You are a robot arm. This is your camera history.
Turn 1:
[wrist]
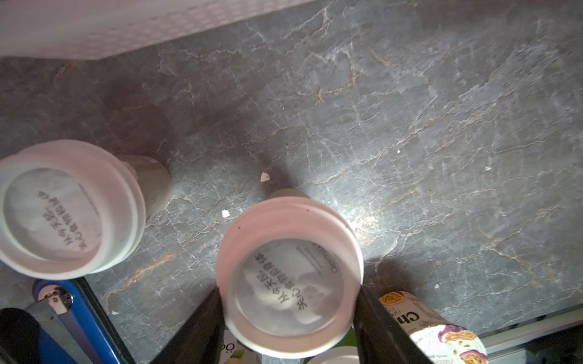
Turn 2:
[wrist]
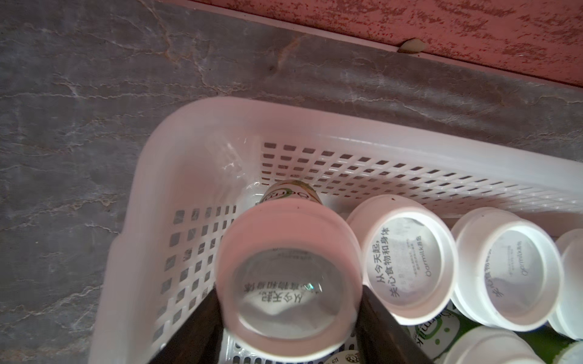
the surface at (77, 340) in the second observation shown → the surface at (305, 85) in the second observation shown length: 0.29 m
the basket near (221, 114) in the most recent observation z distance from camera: 0.09 m
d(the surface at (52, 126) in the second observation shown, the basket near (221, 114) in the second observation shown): 0.20 m
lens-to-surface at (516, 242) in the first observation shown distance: 0.22 m
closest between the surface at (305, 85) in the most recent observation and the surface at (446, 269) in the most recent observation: the surface at (446, 269) in the most recent observation
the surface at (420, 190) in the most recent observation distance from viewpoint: 0.14 m
